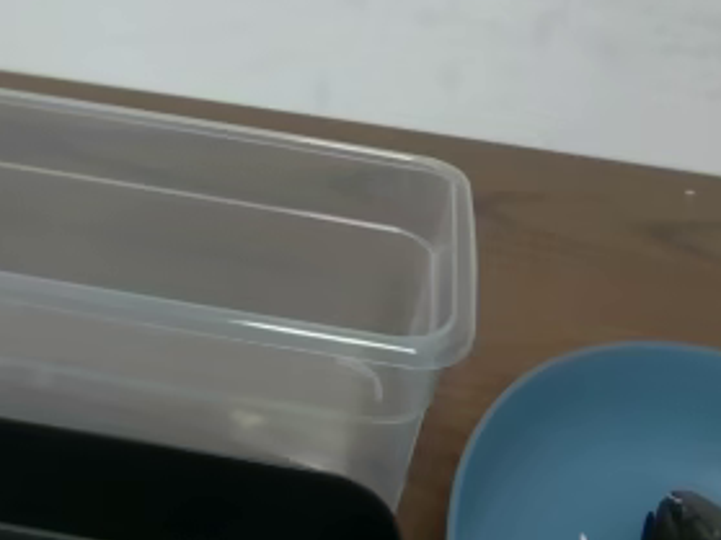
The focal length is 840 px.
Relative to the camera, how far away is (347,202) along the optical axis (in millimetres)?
358

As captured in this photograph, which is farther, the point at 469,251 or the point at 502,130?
the point at 502,130

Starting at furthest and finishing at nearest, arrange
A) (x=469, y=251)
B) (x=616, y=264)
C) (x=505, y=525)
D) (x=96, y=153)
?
(x=616, y=264) > (x=96, y=153) > (x=469, y=251) > (x=505, y=525)

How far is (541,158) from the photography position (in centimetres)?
60.8

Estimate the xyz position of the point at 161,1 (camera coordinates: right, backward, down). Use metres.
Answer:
(-0.143, -0.589, -0.193)

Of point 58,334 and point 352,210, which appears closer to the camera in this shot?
point 58,334

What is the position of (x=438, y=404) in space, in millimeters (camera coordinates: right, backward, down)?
(33, -374, 59)

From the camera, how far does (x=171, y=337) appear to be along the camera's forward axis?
0.248 meters

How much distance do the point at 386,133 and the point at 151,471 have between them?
38.5cm

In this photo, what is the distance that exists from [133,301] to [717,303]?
351 millimetres

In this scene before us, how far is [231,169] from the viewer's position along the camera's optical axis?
0.355 m

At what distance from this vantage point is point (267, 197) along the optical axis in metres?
0.361

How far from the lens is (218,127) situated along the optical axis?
34.8cm

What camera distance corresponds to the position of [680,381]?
0.309 meters

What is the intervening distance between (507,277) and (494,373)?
0.284ft

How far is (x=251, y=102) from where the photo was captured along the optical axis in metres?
0.625

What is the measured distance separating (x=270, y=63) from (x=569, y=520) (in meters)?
0.419

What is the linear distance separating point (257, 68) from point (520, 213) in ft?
0.731

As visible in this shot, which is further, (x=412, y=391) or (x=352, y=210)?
(x=352, y=210)

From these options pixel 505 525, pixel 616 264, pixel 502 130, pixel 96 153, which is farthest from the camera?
pixel 502 130

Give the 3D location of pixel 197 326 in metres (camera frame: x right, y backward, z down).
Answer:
(-0.048, -0.243, 0.016)

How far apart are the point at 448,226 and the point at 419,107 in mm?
319

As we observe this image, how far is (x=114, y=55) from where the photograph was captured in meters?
0.614
